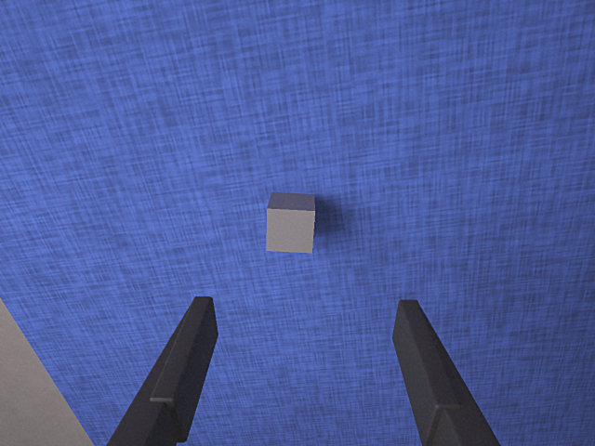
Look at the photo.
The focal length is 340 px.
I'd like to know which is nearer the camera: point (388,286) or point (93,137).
Point (93,137)
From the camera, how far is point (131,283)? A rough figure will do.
22 centimetres
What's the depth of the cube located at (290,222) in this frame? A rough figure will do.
18 centimetres
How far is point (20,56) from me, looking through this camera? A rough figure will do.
17 centimetres
